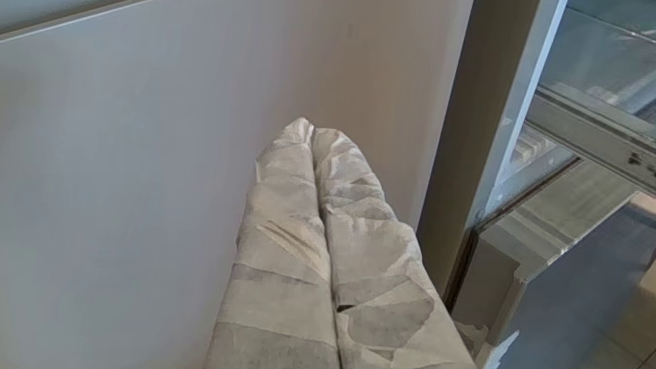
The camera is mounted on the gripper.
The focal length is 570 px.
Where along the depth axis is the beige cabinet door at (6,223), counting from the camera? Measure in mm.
230 millimetres.
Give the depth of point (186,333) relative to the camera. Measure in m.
0.365 metres or so.
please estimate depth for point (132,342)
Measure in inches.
About 13.1 inches from the camera.
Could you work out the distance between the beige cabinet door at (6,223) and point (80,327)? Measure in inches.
It's about 3.5 inches.
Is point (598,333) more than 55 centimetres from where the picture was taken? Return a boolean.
true
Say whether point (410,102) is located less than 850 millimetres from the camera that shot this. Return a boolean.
true
